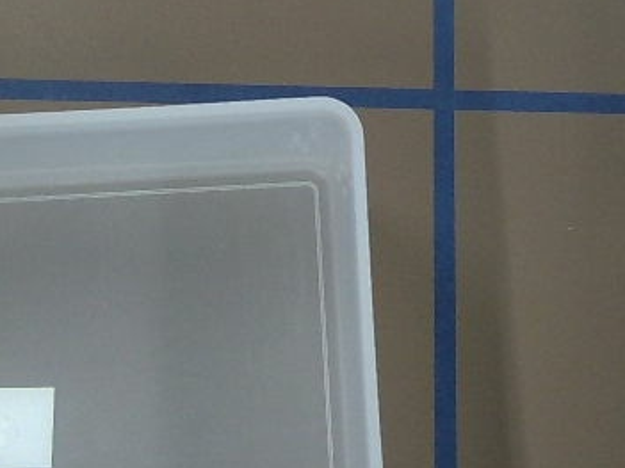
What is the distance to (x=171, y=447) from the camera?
1.267ft

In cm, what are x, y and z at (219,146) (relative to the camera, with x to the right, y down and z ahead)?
(-3.9, -3.7, 34.8)

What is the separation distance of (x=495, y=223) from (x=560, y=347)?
65 millimetres

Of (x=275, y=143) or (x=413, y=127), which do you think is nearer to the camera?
(x=275, y=143)

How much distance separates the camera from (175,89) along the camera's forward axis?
15.71 inches

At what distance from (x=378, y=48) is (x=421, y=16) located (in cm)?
2.7

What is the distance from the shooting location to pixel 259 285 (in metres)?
0.392

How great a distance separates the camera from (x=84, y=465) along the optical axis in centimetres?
38.5

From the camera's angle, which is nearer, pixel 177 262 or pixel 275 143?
pixel 275 143

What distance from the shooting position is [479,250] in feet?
1.296

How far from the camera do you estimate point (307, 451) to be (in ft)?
1.269

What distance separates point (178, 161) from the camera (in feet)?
1.213

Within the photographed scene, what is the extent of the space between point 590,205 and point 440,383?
11.2 centimetres

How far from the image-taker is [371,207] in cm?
39.6

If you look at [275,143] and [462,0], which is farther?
[462,0]

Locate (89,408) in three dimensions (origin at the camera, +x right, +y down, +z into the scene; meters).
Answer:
(-0.101, 0.079, 0.387)

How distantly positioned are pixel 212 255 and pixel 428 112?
0.408 ft

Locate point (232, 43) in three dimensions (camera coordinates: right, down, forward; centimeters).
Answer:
(-3.9, -9.3, 40.1)

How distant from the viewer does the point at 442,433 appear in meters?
0.388

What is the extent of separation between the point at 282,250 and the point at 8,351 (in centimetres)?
13.3

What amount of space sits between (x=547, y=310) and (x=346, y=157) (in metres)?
0.145
